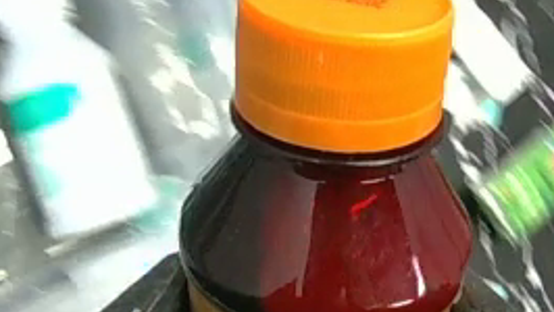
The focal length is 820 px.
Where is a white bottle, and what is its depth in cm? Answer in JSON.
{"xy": [73, 134], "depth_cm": 30.0}
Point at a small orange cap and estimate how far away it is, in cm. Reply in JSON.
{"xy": [340, 40], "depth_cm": 9.4}
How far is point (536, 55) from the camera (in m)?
0.46
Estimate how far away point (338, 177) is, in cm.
10.4
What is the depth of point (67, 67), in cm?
30.1
